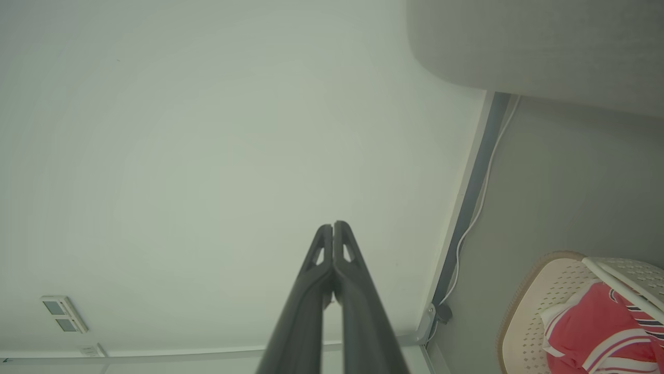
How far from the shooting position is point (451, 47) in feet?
0.960

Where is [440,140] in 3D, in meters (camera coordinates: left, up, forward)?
(-0.292, 0.177, 0.683)

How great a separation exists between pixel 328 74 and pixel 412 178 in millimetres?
356

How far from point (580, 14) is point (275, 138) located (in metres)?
0.565

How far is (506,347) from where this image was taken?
1.542 ft

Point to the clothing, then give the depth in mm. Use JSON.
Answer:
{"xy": [596, 327], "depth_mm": 359}

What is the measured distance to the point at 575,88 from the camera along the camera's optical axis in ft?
0.597

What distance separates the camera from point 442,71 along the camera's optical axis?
35.3 cm

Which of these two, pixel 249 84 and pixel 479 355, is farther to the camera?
pixel 479 355

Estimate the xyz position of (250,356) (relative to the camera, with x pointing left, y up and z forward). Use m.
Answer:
(0.304, -0.569, 0.959)

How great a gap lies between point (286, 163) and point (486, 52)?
0.497 metres

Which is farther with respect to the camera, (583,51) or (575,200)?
(575,200)

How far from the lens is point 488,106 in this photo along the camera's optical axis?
25.35 inches

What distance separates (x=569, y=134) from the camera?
485 millimetres

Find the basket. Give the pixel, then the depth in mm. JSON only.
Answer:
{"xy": [535, 296], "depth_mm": 428}

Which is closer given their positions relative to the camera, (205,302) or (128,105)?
(128,105)

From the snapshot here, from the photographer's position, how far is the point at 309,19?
519mm

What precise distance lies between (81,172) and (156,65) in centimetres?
32.8

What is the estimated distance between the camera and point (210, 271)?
79.1 cm
